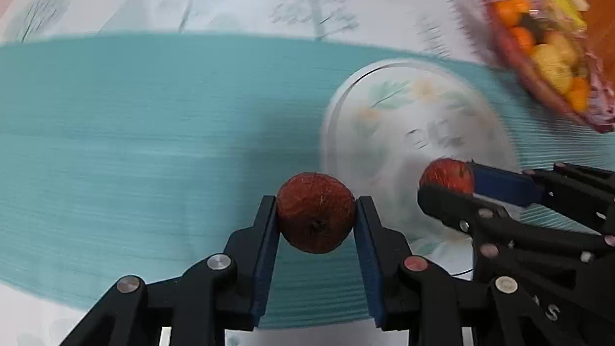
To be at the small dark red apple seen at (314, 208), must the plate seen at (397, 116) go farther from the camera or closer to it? closer
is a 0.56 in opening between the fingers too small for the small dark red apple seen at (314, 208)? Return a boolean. True
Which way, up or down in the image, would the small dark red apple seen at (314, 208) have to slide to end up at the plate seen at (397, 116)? up
